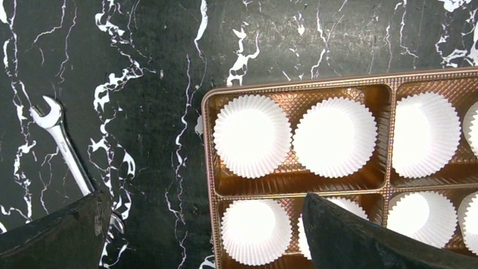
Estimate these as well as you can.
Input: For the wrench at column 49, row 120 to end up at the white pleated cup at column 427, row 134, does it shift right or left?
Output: Right
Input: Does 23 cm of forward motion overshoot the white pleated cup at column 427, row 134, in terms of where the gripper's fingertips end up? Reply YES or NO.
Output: YES
